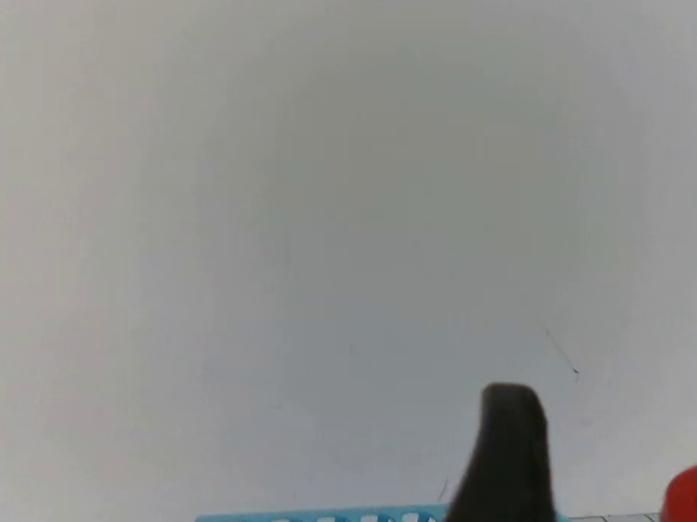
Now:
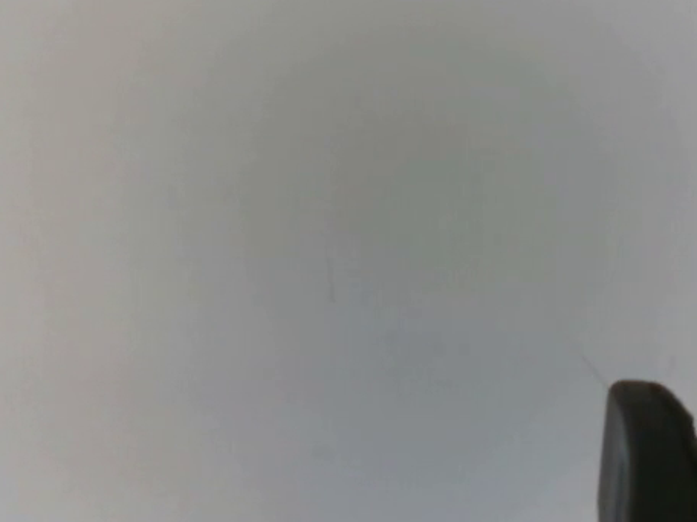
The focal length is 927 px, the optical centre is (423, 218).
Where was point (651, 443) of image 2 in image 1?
on the gripper
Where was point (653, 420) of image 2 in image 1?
on the gripper
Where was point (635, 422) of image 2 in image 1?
on the gripper
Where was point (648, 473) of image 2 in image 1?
on the gripper
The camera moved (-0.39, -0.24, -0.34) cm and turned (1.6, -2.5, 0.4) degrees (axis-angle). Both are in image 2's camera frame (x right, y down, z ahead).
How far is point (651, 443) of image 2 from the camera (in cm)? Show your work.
Same point in image 1: it moves with the camera, so can't triangulate
Depth ~ 9.5 cm
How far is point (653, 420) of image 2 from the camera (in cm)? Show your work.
Same point in image 1: it moves with the camera, so can't triangulate
Depth ~ 10.1 cm
